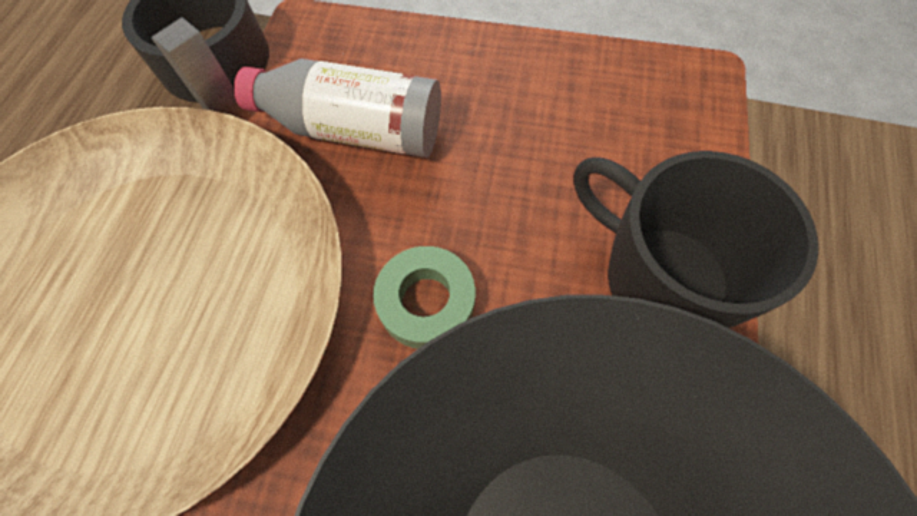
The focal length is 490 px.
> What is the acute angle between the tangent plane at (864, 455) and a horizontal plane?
66°
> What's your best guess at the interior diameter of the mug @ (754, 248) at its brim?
3.3in
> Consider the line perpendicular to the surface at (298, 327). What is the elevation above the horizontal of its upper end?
64°
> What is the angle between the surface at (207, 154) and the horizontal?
29°
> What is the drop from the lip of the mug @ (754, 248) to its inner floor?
2.9in
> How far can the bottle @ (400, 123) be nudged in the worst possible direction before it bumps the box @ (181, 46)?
0.2in
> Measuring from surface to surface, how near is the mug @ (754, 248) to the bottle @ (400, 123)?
4.0in
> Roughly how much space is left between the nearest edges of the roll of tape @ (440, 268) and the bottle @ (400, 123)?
2.7in
